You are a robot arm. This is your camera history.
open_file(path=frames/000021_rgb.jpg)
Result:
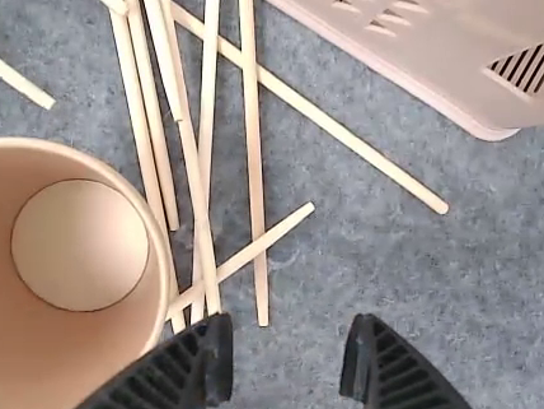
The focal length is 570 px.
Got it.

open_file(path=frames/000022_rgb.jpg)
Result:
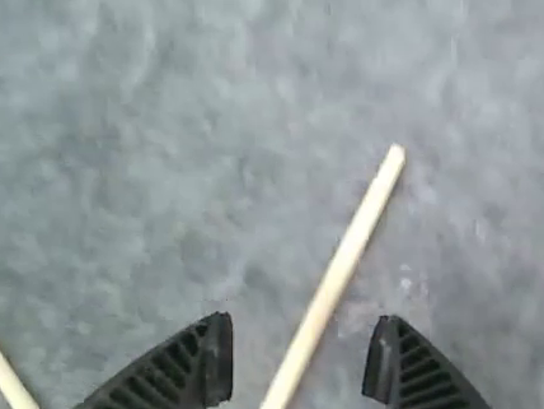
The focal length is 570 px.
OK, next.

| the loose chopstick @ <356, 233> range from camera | 16.1 centimeters |
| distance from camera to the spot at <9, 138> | 16.8 centimeters |
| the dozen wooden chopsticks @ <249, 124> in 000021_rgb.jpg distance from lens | 23.9 centimeters |
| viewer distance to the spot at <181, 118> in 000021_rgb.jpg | 21.9 centimeters |
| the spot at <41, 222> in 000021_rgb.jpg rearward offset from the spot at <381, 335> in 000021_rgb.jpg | 10.6 centimeters |
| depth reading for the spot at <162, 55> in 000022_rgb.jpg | 16.6 centimeters |
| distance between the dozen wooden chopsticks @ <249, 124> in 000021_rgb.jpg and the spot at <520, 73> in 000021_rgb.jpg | 10.5 centimeters |
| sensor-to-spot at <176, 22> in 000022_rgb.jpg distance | 16.6 centimeters |
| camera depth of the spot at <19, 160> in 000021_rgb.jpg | 16.9 centimeters |
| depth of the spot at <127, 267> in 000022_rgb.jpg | 16.7 centimeters |
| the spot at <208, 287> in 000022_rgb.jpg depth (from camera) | 16.6 centimeters |
